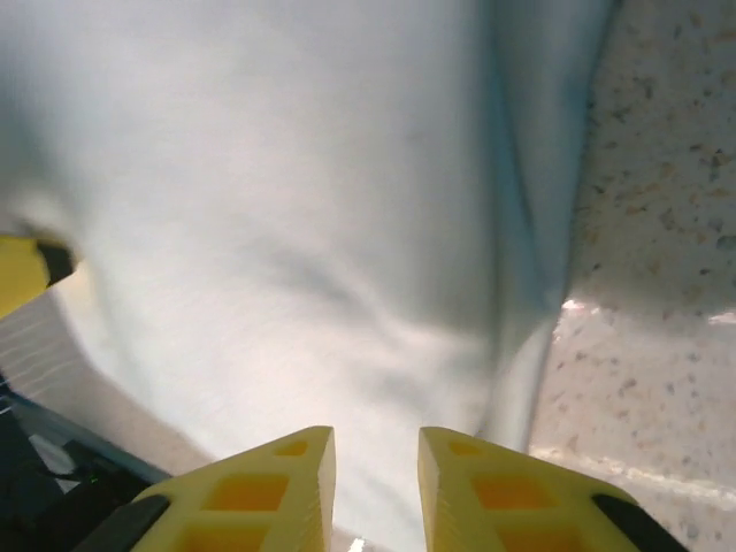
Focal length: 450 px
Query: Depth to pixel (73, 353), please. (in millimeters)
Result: 356 millimeters
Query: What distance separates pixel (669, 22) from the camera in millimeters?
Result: 77 millimeters
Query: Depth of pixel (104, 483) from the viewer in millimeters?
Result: 428 millimeters
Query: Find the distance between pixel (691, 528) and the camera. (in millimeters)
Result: 115 millimeters
